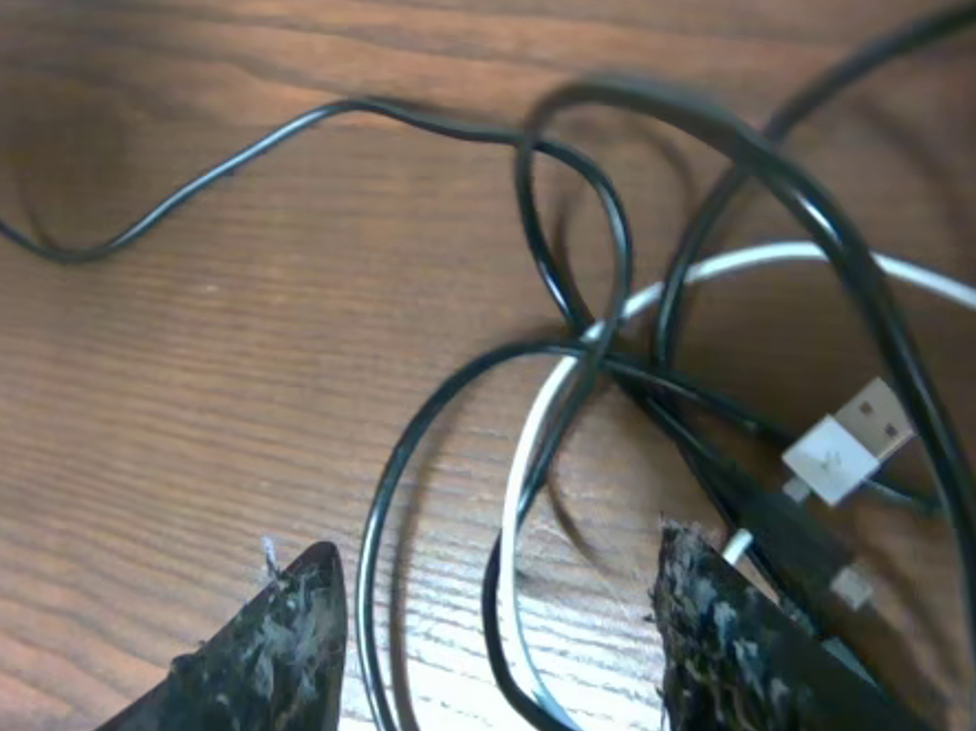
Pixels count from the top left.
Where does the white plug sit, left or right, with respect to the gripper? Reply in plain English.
Relative to my fingers, the white plug is on my right.
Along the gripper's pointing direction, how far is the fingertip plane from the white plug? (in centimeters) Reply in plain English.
Along the gripper's pointing direction, the white plug lies ahead of the fingertips by 5.6 cm.
